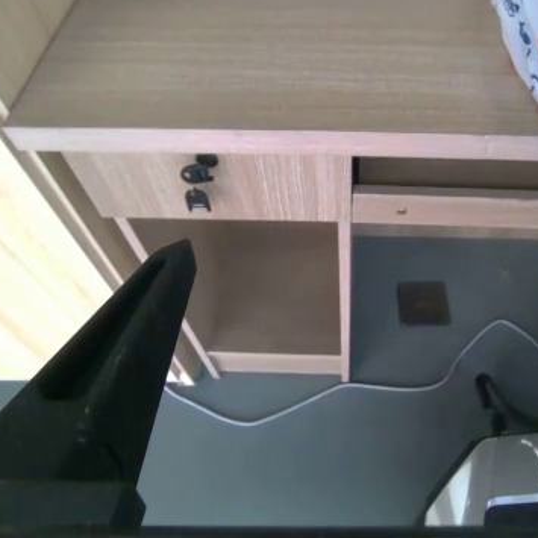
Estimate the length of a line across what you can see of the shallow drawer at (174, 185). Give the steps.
Real size ≈ 28.0 cm
Edges: (82, 184), (347, 189)
Apparent size = √((347 − 82)² + (189 − 184)²) = 265 px
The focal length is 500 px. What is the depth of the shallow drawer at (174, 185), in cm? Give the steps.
Distance = focal length × real size / apparent size = 500 × 28.0 / 265 = 52.8 cm
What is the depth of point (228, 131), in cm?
44.3
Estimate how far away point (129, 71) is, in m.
0.49
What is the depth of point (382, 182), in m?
0.55
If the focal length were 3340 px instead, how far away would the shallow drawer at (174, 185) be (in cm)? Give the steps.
Distance = focal length × real size / apparent size = 3340 × 28.0 / 265 = 352.9 cm
